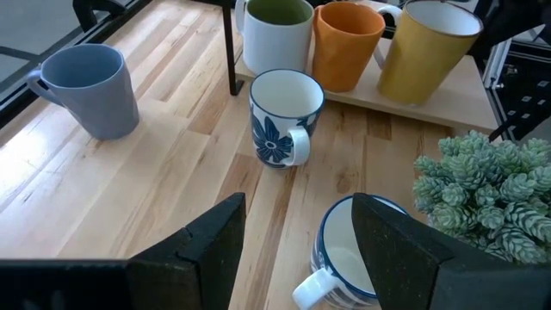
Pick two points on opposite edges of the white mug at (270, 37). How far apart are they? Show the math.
Actual size ≈ 9.1 cm
Edge pixels: (244, 37), (310, 37)
Apparent size = 310 - 244 = 66 px
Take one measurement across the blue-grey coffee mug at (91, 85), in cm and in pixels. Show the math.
Actual size ≈ 9.5 cm
Edge pixels: (71, 113), (118, 51)
Apparent size = √((118 - 71)² + (113 - 51)²) = 78 px
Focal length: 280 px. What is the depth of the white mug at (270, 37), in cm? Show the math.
Depth = focal length × actual size / apparent size = 280 × 9.1 / 66 = 38.6 cm
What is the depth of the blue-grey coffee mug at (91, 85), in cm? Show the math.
Depth = focal length × actual size / apparent size = 280 × 9.5 / 78 = 34.1 cm
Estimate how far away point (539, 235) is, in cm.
21.7
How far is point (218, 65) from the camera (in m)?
0.507
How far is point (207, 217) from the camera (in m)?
0.082
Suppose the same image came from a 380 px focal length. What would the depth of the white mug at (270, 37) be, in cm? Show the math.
Depth = focal length × actual size / apparent size = 380 × 9.1 / 66 = 52.4 cm
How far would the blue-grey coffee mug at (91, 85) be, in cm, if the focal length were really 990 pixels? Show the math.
Depth = focal length × actual size / apparent size = 990 × 9.5 / 78 = 120.6 cm
